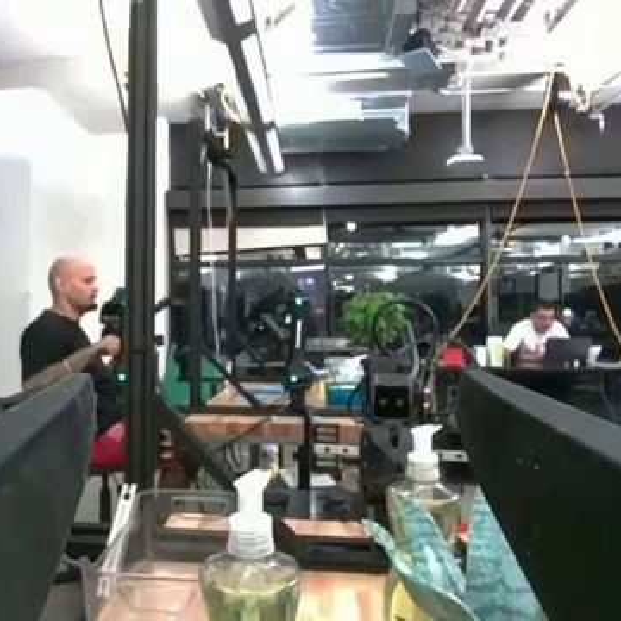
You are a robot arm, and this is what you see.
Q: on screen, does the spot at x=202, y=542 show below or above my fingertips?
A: below
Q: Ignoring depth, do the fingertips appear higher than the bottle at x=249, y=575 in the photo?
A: yes
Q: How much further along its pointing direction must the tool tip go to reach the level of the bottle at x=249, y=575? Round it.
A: 16 cm
